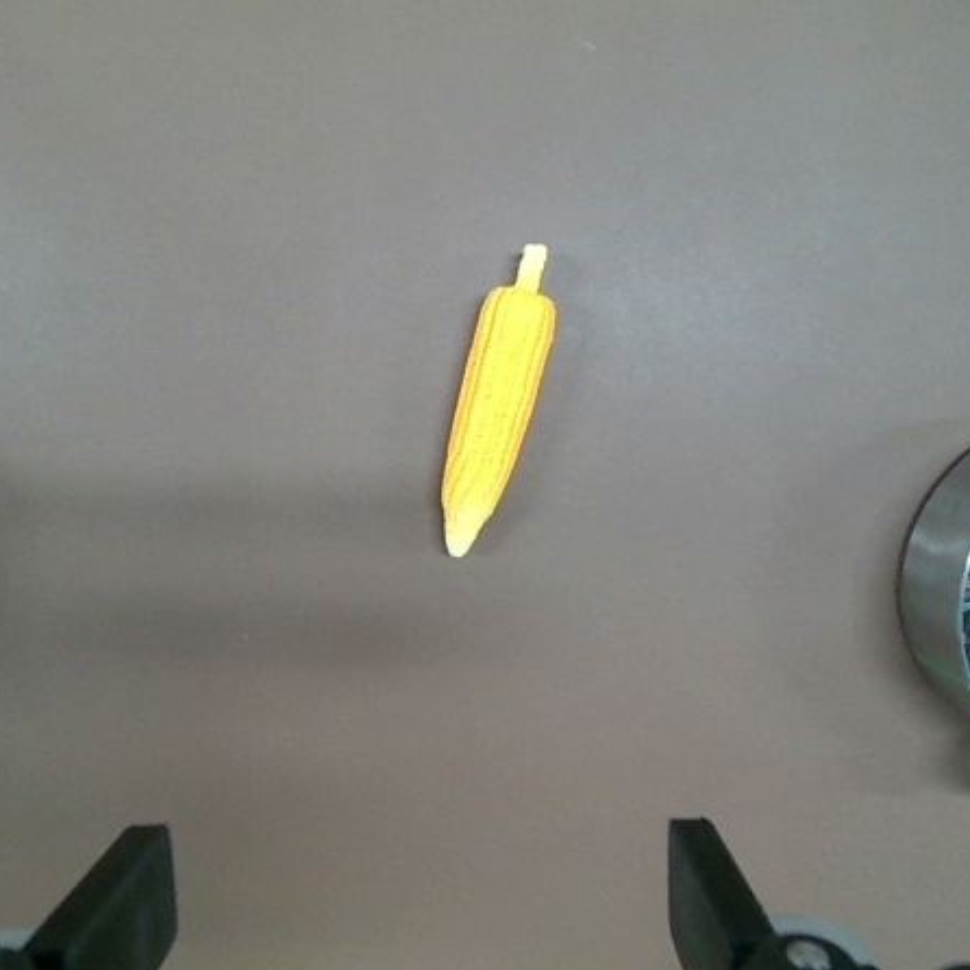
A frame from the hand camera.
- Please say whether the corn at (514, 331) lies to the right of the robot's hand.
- yes
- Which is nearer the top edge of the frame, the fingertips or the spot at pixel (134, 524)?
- the spot at pixel (134, 524)
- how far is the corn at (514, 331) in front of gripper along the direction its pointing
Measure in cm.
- 38.7 cm
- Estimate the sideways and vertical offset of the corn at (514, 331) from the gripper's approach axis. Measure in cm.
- 3.6 cm to the right; 13.8 cm up
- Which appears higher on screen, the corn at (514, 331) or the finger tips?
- the corn at (514, 331)
